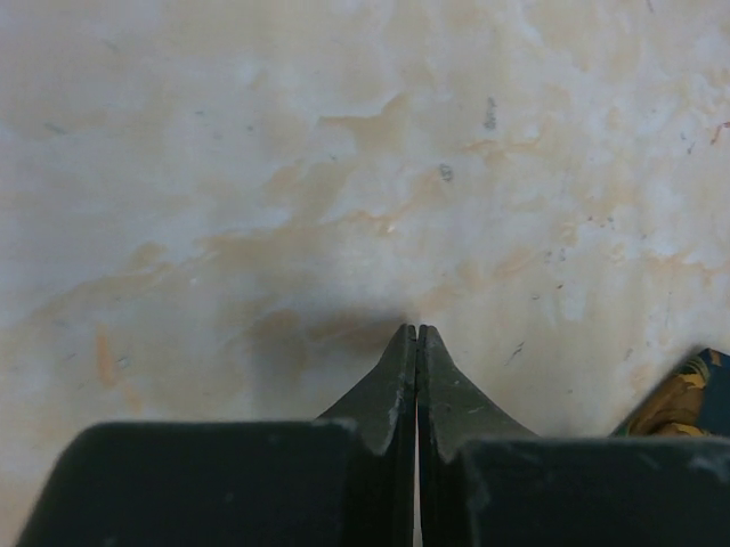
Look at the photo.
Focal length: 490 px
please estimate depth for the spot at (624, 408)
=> 19.8 cm
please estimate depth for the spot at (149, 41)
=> 11.9 cm
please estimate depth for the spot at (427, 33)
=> 14.5 cm
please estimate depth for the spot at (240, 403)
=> 13.5 cm
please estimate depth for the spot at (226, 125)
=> 12.7 cm
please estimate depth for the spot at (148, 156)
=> 12.1 cm
